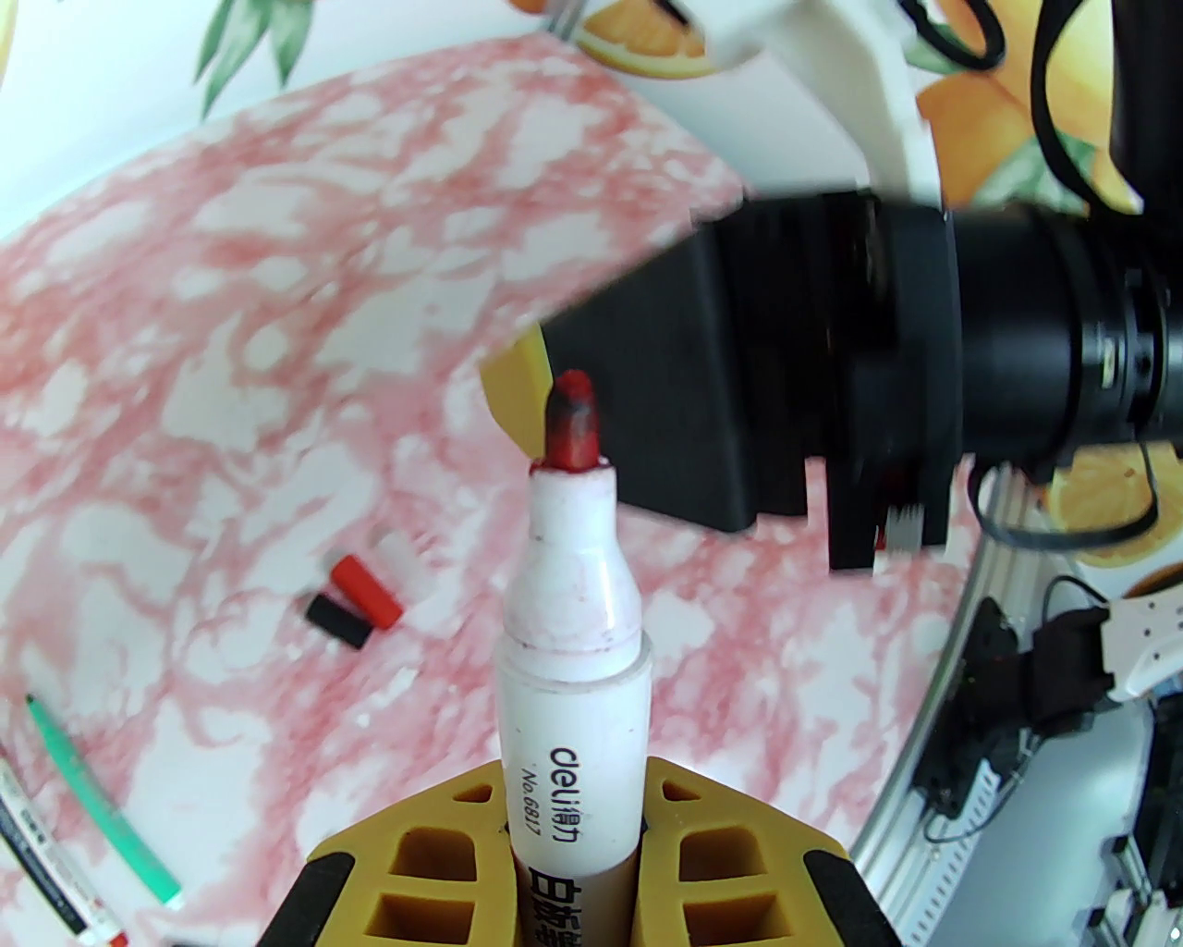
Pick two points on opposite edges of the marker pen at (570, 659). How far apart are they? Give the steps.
Physical size ≈ 1.4 cm
Opposite edges: (494, 659), (651, 659)
Size in the image = 651 − 494 = 157 px
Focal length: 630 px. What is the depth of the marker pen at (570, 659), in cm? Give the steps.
Depth = focal length × physical size ÷ size in the image = 630 × 1.4 ÷ 157 = 5.6 cm
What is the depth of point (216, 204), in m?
0.337
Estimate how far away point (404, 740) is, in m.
0.264
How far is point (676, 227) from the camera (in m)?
0.486
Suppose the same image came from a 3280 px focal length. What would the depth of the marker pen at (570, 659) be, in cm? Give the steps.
Depth = focal length × physical size ÷ size in the image = 3280 × 1.4 ÷ 157 = 29.2 cm
